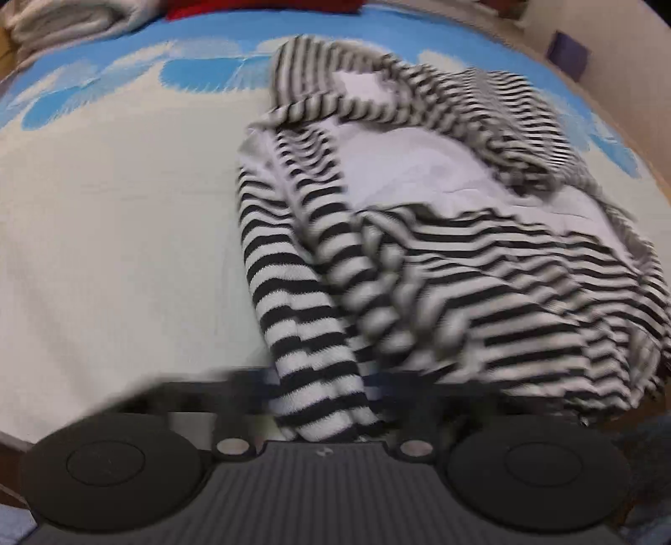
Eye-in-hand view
Which has more distance from the camera: the spot at <416, 110> or the spot at <465, 487>? Reply in plain English. When the spot at <465, 487> and the spot at <416, 110> are compared by camera distance, the farther is the spot at <416, 110>.
Find the depth of the spot at <94, 359>. Reply in plain English. In camera coordinates, the spot at <94, 359> has a depth of 0.154 m.
Could you estimate how far the spot at <222, 244> is from the camera? Reply in plain English. The z-distance from the camera to the spot at <222, 244> is 0.211 m.
what depth is the spot at <82, 373> at
Reply in plain English. The spot at <82, 373> has a depth from the camera of 0.148 m.
How far from the camera would you say the spot at <82, 255> is? Reply in plain English. The distance between the lens and the spot at <82, 255> is 0.191 m.
